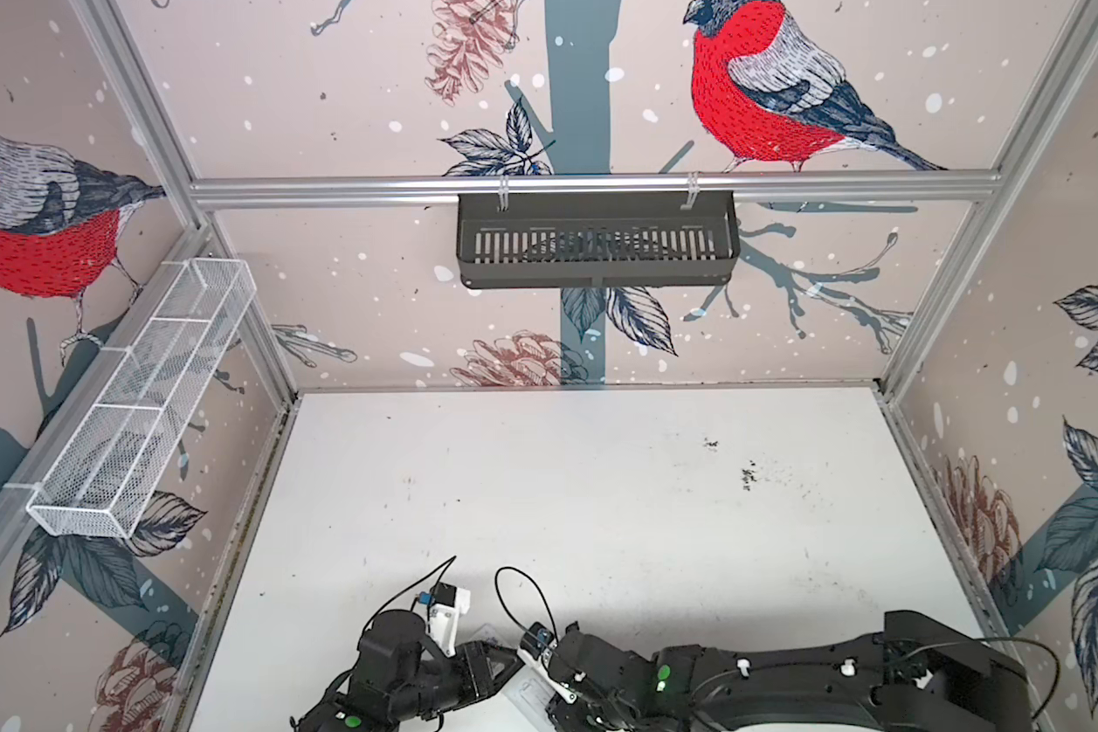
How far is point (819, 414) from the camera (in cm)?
120.5
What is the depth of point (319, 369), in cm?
126.5
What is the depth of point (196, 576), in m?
1.02
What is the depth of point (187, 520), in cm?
98.3
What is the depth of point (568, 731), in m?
0.72
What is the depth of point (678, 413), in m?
1.23
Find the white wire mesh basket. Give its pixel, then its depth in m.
(103, 473), 0.729 m
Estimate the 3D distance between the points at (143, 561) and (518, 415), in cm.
64.8
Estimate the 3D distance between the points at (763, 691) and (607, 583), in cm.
45.2
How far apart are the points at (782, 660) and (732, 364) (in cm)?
81.5
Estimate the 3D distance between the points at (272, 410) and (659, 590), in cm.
85.8
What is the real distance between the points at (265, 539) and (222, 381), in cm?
28.6
